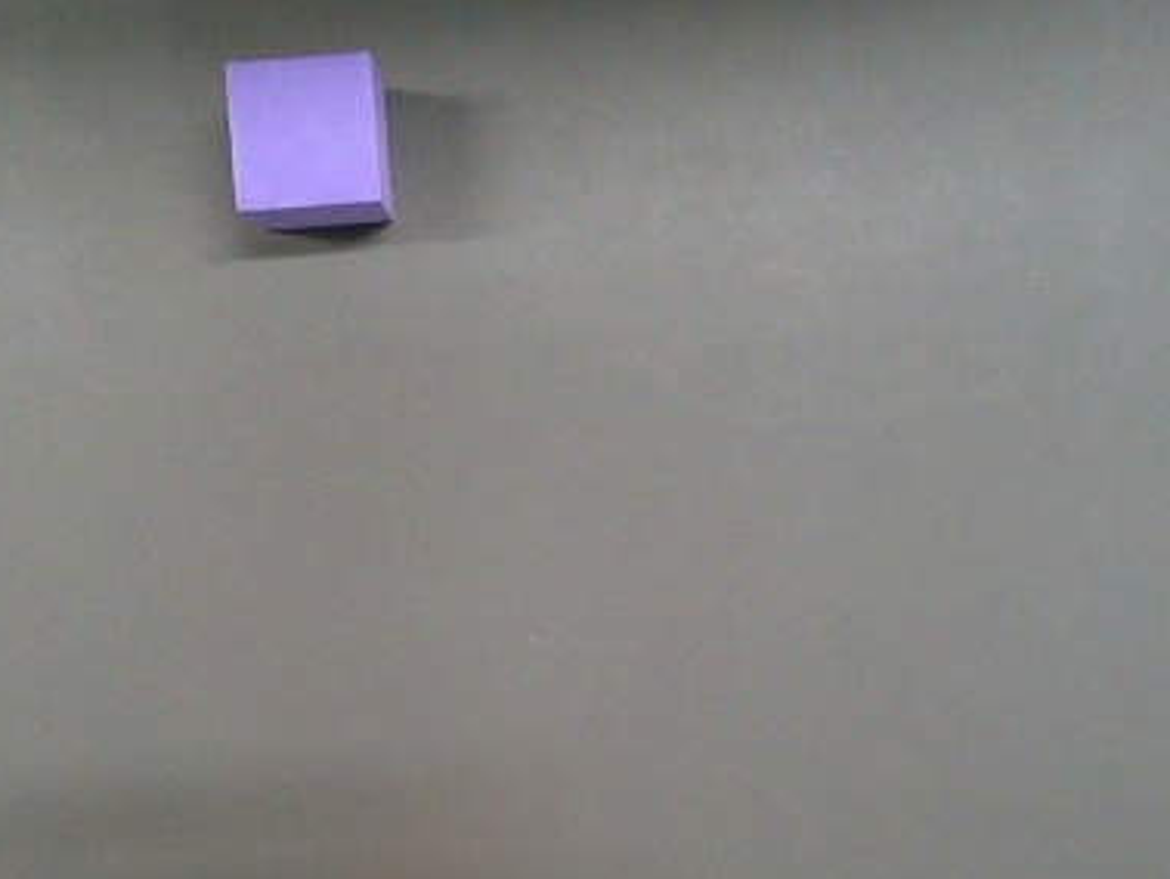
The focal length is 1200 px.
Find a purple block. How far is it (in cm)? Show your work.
Position in the image: (307, 119)
Opposite edges: (301, 56), (315, 226)
Size in the image = √((315 - 301)² + (226 - 56)²) = 171 px
True size ≈ 6.8 cm
Distance = focal length × true size / size in the image = 1200 × 6.8 / 171 = 47.7 cm
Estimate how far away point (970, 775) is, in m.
0.59
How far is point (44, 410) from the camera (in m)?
0.58
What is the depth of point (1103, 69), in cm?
53.7
